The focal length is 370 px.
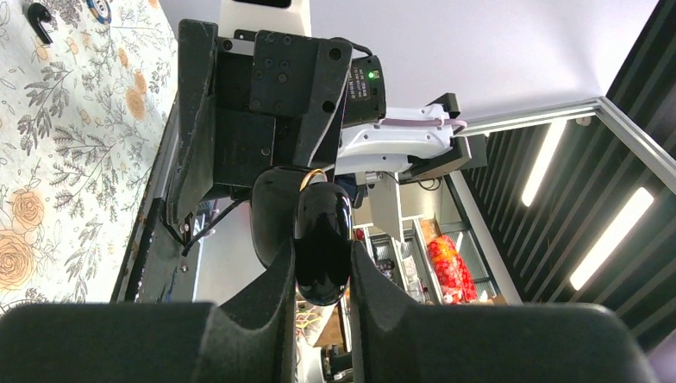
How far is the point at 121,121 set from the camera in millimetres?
414

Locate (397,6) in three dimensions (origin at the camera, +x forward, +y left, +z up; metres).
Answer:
(0.712, -0.115, 0.354)

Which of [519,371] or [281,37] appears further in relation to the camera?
[281,37]

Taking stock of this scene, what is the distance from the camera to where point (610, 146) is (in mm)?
2625

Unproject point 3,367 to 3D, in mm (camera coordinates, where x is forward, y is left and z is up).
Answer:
(30, 27, -14)

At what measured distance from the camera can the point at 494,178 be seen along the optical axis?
168.06 inches

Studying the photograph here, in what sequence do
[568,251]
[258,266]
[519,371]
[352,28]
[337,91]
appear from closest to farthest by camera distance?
[519,371] → [337,91] → [352,28] → [258,266] → [568,251]

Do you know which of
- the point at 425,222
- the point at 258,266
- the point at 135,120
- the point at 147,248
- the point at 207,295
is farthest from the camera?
the point at 425,222

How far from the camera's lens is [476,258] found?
4296 millimetres

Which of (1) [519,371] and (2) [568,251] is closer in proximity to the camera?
(1) [519,371]

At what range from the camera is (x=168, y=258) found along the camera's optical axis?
1.518 ft

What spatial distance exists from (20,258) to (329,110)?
0.241 meters

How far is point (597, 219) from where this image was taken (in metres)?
2.876

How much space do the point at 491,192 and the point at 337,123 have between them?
451.6cm

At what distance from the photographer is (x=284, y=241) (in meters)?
0.138

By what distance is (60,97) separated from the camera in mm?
324

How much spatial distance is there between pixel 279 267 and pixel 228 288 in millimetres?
605

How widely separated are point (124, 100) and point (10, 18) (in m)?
0.147

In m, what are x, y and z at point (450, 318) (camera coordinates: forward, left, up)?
(0.040, -0.012, -0.014)

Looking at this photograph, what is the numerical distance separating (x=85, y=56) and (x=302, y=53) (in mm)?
275

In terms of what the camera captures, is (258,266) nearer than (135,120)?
No

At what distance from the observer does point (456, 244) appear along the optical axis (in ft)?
14.377

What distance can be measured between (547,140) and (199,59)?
3601 millimetres
